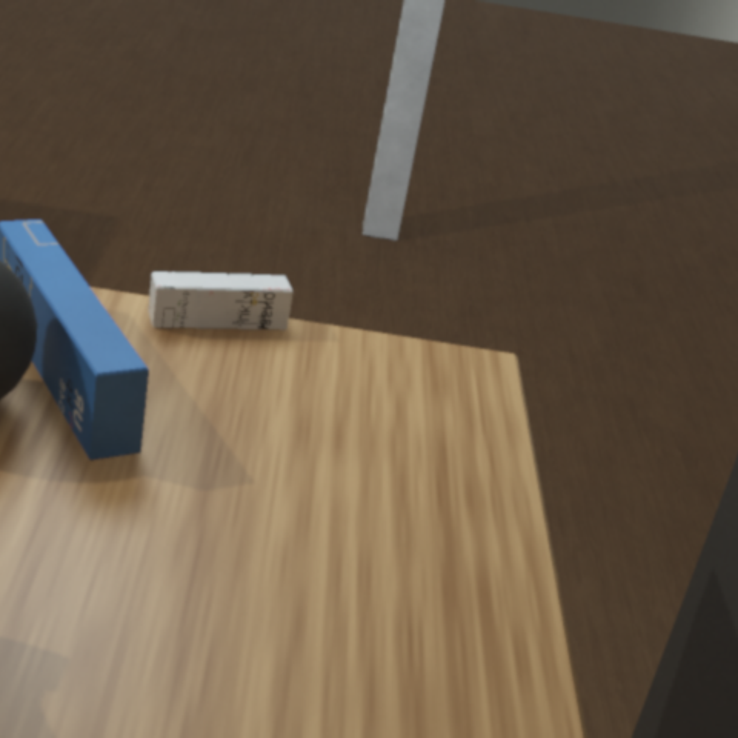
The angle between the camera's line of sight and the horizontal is 29 deg.
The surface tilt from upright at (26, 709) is 90 deg.
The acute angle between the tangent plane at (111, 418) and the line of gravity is 0 deg.
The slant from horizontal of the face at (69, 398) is 90 deg.
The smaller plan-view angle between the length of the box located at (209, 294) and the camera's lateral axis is 16 deg.
